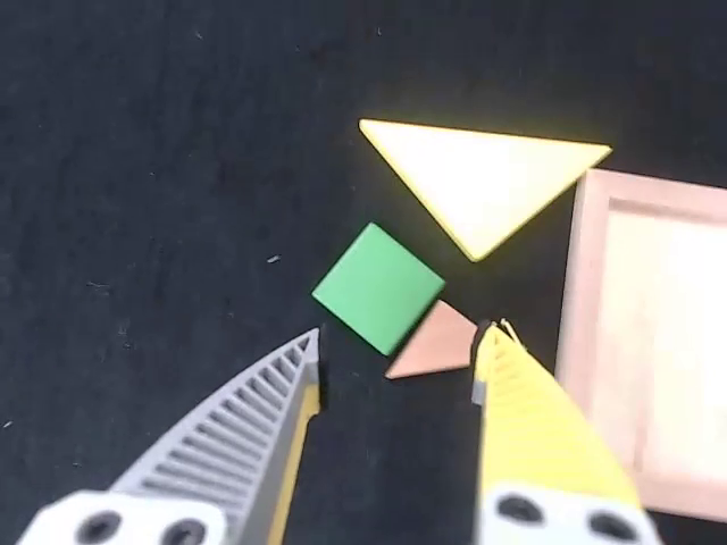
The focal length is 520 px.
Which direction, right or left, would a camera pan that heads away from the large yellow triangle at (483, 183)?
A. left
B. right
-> A
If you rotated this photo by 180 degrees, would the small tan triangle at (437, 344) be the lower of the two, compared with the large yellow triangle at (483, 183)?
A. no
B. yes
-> A
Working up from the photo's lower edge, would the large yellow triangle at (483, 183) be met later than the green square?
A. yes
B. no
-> A
